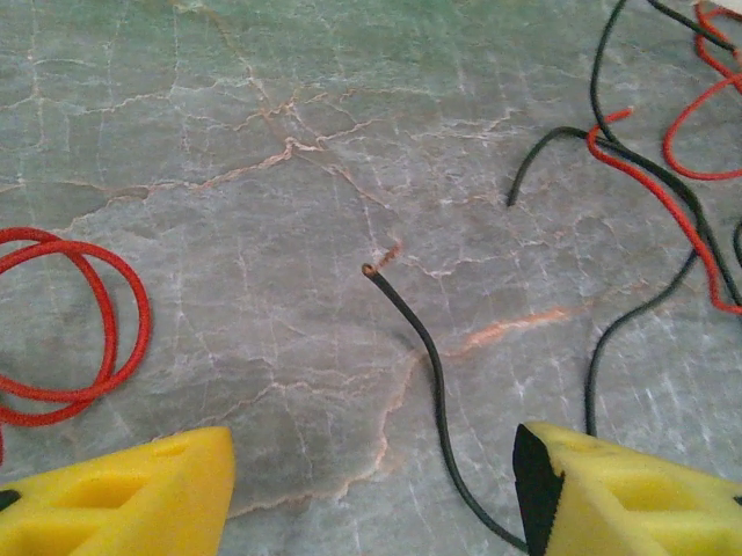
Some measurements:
The gap between the jaw tips and the separate red coil at pixel column 109, row 314 is about 9 cm.
